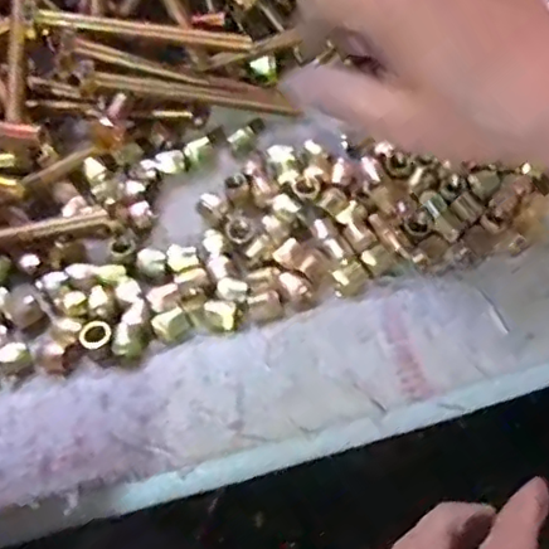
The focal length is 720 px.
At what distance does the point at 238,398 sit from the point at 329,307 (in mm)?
53

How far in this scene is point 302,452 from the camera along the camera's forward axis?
0.288 m

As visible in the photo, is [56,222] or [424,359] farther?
[56,222]

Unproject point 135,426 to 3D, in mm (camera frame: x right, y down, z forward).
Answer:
(-54, 59, 283)

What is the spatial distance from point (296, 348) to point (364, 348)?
0.028 metres

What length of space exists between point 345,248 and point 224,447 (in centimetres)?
9.8

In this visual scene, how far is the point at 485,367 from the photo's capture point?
0.925 ft

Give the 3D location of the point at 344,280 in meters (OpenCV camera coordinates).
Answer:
(0.030, 0.002, 0.303)

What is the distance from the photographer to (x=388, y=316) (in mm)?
295

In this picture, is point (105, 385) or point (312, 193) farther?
point (312, 193)

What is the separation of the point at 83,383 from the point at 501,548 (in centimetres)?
16.9

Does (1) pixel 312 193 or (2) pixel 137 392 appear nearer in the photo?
(2) pixel 137 392

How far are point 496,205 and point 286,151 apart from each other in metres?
0.100

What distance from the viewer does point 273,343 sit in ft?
0.966

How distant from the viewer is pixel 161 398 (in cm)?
28.7

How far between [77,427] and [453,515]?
150mm

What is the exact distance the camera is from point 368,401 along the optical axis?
28.6cm

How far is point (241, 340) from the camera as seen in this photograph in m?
0.297

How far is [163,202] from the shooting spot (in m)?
0.343

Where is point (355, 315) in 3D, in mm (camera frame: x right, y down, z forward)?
(34, 17, 297)

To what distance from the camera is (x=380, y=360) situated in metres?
0.288
